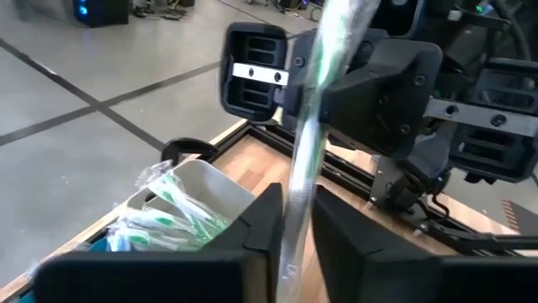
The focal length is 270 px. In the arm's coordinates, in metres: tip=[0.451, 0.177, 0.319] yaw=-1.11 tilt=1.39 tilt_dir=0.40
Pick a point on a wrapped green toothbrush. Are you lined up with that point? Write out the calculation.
Wrapped green toothbrush: pixel (313, 127)
Spot straight below the gripper: (295, 201)
Error right in the picture ≈ -0.002 m
Error up in the picture ≈ 0.010 m
Picture right, in the arm's axes = (cos(yaw), sin(yaw)) = (cos(-1.11), sin(-1.11)) = (0.445, -0.896)
Picture up, in the arm's axes = (-sin(yaw), cos(yaw)) = (0.896, 0.445)
Move = error right * picture right + error up * picture up = -0.002 * (0.445, -0.896) + 0.010 * (0.896, 0.445) = (0.008, 0.006) m
New position = tip + move = (0.451, 0.177) + (0.008, 0.006) = (0.459, 0.183) m
Distance to move = sqrt(0.008^2 + 0.006^2) = 0.010 m
Lined up (within 0.02 m)? 0.010 < 0.02, so yes
